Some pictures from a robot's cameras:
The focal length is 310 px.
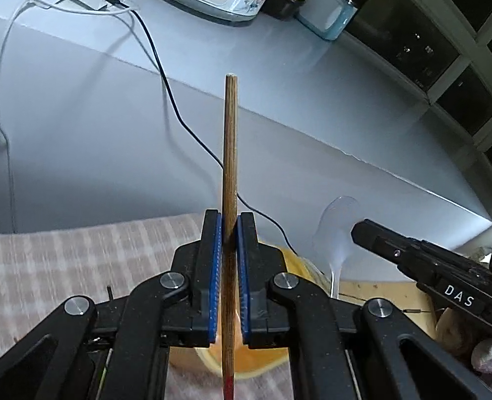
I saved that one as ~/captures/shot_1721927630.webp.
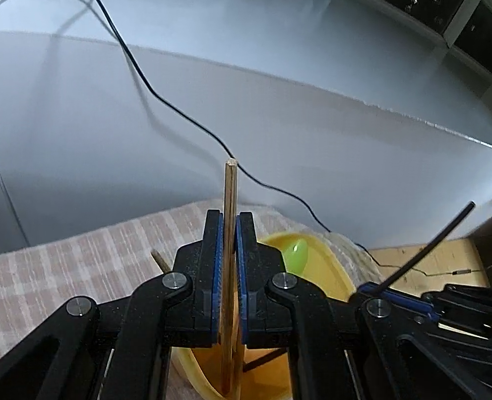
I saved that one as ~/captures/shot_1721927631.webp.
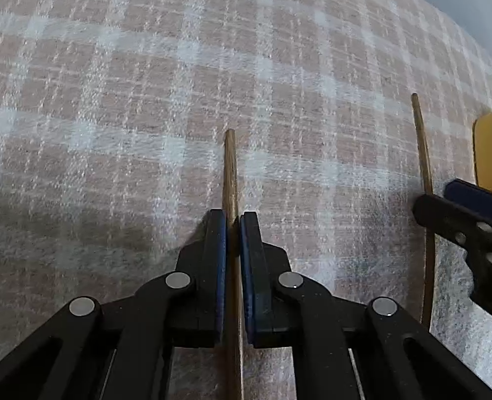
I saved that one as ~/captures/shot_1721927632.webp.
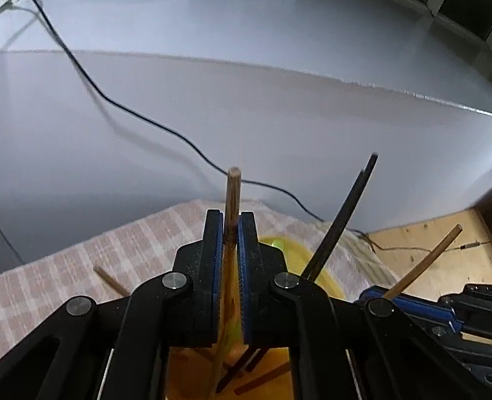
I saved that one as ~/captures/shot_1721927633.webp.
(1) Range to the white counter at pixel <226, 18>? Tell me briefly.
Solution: The white counter at pixel <226, 18> sits about 30.6 cm away.
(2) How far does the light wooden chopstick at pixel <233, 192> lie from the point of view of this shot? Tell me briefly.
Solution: Roughly 11.7 cm.
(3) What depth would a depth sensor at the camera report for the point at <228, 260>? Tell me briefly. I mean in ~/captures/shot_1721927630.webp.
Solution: Estimated at 11.8 cm.
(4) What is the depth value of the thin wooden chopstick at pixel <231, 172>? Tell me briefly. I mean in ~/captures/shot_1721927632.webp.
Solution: It's about 11.7 cm away.
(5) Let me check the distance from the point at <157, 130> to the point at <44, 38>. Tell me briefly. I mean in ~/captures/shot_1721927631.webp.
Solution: Approximately 16.4 cm.
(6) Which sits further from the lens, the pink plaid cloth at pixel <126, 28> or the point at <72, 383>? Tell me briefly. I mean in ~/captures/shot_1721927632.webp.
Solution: It would be the pink plaid cloth at pixel <126, 28>.
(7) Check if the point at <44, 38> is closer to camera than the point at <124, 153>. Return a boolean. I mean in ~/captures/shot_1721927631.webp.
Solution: True
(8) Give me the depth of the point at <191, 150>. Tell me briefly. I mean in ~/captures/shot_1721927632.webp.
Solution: 11.2 cm.
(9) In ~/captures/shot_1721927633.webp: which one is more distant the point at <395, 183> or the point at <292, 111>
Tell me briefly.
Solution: The point at <395, 183> lies farther out.
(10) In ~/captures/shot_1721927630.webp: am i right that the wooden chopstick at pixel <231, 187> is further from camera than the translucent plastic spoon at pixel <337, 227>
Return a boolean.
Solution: False
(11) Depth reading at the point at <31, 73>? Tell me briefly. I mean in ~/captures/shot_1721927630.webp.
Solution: Roughly 27.6 cm.
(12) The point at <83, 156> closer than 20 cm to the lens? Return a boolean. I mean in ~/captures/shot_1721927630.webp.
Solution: False
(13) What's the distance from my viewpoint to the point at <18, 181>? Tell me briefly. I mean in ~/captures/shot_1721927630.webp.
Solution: 43.3 cm.
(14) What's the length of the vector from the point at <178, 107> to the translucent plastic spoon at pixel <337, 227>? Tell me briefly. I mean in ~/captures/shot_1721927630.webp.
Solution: It comes to 23.0 cm.
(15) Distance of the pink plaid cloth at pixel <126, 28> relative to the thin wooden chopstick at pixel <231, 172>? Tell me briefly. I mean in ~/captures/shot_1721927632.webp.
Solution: 7.4 cm
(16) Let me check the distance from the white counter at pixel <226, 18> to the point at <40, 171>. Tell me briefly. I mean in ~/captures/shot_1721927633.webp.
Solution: Approximately 29.5 cm.
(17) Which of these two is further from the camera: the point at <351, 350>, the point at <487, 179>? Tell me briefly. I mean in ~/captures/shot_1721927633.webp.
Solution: The more distant is the point at <487, 179>.
